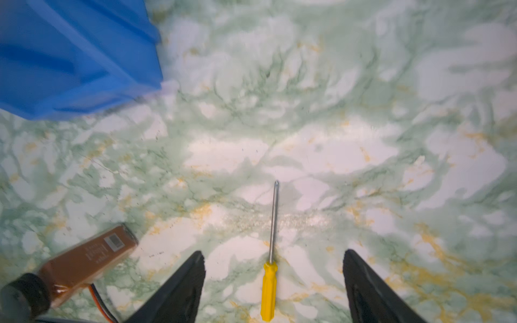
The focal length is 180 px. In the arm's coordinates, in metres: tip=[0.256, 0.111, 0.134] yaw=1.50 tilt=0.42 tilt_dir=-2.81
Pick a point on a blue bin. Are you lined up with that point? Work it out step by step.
Blue bin: pixel (79, 63)
Going straight down, the gripper lands at: (281, 195)
Offset right in the image ≈ -0.280 m
Offset up in the image ≈ 0.161 m
Image right, in the arm's axes = (cos(yaw), sin(yaw)) = (cos(1.50), sin(1.50)) = (0.071, 0.997)
Image up, in the arm's axes = (-sin(yaw), cos(yaw)) = (-0.997, 0.071)
Move = offset right · image right + offset up · image up = -0.280 · (0.071, 0.997) + 0.161 · (-0.997, 0.071) = (-0.180, -0.268) m
Goal = tip + move = (0.256, 0.111) + (-0.180, -0.268) = (0.076, -0.157) m
Length of the move = √((-0.180)² + (-0.268)²) = 0.323 m
Lined up (within 0.02 m)? 0.323 ≥ 0.02, so no
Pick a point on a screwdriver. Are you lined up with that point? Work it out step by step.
Screwdriver: pixel (270, 266)
Going straight down, the gripper lands at: (281, 195)
Offset right in the image ≈ -0.012 m
Offset up in the image ≈ -0.081 m
Image right, in the arm's axes = (cos(yaw), sin(yaw)) = (cos(1.50), sin(1.50)) = (0.071, 0.997)
Image up, in the arm's axes = (-sin(yaw), cos(yaw)) = (-0.997, 0.071)
Move = offset right · image right + offset up · image up = -0.012 · (0.071, 0.997) + (-0.081) · (-0.997, 0.071) = (0.080, -0.018) m
Goal = tip + move = (0.256, 0.111) + (0.080, -0.018) = (0.336, 0.093) m
Length of the move = √(0.080² + (-0.018)²) = 0.082 m
Lined up (within 0.02 m)? 0.082 ≥ 0.02, so no
